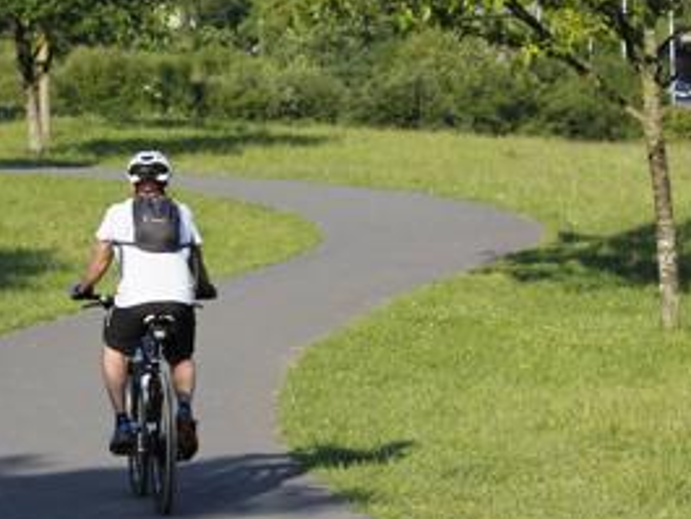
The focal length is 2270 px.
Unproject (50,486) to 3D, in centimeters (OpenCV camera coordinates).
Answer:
(-157, 120, 1209)

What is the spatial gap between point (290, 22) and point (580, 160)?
22.7m

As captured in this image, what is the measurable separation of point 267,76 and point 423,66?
5.33 metres

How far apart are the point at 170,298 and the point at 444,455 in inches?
102

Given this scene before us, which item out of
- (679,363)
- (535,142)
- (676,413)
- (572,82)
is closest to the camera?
(676,413)

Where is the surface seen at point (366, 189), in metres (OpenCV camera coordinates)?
(0.34, -1.16, 37.20)

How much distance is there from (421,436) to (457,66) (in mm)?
57712

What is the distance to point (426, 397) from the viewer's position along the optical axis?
16153 millimetres

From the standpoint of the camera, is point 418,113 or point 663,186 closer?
point 663,186

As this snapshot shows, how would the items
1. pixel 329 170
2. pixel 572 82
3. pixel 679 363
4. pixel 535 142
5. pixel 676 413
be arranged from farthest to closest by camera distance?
1. pixel 572 82
2. pixel 535 142
3. pixel 329 170
4. pixel 679 363
5. pixel 676 413

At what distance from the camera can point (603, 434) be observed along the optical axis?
1445 centimetres

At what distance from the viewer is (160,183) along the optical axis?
1159 cm

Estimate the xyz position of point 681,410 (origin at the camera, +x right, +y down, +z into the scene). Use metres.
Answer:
(2.29, 1.03, 15.46)

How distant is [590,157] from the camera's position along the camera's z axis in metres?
43.8

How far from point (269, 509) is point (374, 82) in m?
61.6

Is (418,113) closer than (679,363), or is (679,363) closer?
(679,363)

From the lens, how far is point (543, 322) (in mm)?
20530

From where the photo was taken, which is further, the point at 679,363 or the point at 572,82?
the point at 572,82

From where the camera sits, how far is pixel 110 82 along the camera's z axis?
75.5 metres

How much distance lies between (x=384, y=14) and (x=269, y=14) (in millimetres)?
1089

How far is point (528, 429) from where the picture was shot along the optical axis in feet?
48.5

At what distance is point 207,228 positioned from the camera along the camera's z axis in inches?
1219

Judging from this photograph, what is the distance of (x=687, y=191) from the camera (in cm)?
3464
